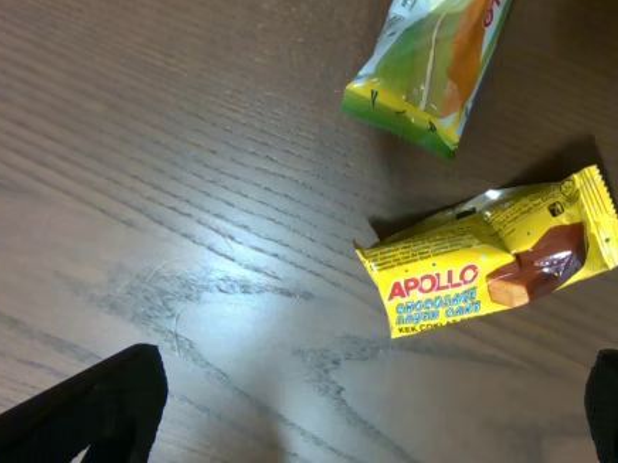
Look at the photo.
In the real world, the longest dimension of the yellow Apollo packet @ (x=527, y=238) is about 10.5 centimetres.
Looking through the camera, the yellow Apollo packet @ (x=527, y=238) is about 19.1 centimetres away.
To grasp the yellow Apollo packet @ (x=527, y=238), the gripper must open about 5.1 centimetres.
